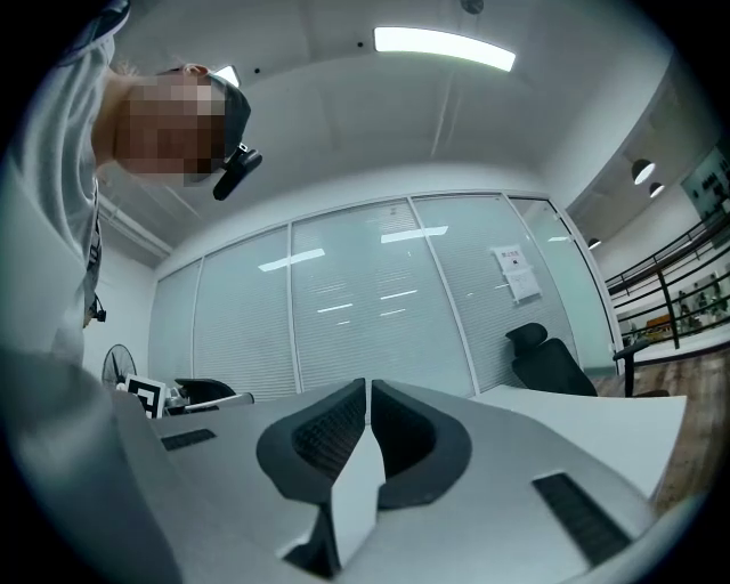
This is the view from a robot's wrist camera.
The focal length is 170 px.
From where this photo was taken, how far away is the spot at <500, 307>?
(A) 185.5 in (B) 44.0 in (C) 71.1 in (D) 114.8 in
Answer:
(B) 44.0 in
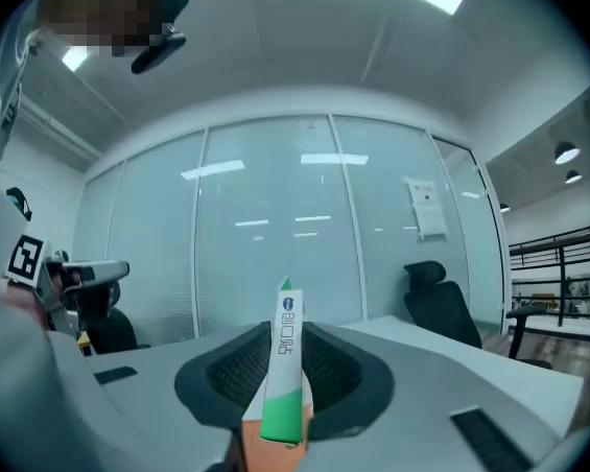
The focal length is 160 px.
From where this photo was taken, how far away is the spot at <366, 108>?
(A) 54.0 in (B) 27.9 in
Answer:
(A) 54.0 in
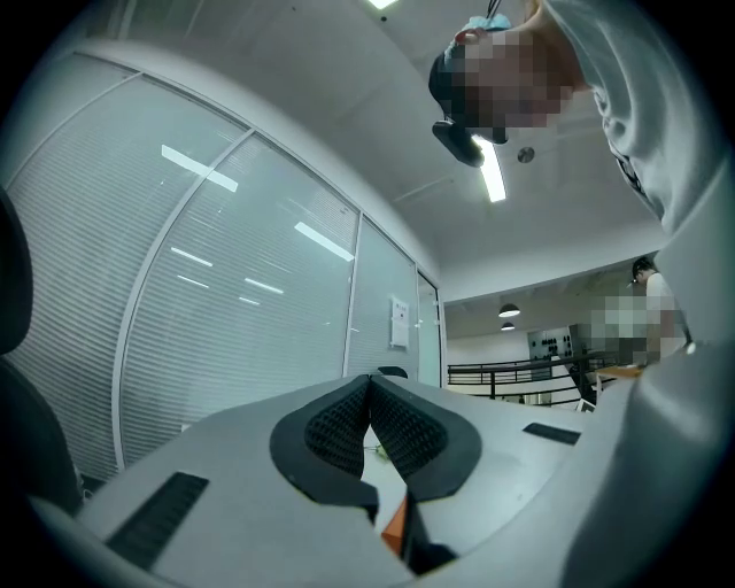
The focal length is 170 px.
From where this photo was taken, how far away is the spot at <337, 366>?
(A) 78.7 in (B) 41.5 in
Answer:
(B) 41.5 in
